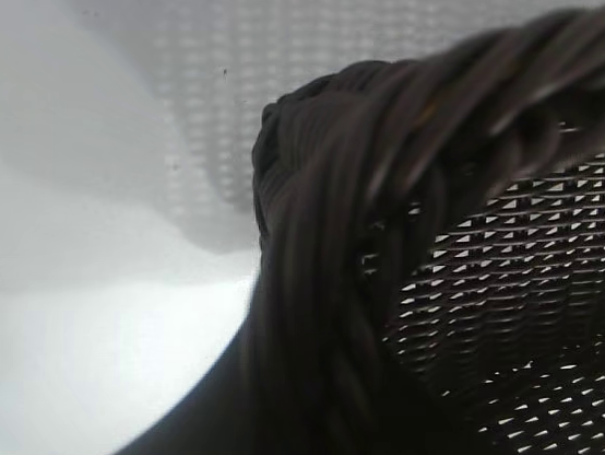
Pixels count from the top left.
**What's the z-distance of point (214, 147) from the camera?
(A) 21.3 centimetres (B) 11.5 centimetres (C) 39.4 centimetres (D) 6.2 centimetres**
(A) 21.3 centimetres

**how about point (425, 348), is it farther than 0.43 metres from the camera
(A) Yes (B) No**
(B) No

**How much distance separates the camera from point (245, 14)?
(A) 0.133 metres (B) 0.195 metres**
(B) 0.195 metres

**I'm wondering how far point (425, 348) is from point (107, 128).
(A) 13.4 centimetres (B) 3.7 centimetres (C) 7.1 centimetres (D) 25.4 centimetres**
(A) 13.4 centimetres

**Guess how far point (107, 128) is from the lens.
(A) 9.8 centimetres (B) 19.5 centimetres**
(B) 19.5 centimetres

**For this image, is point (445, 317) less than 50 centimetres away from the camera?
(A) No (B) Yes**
(B) Yes

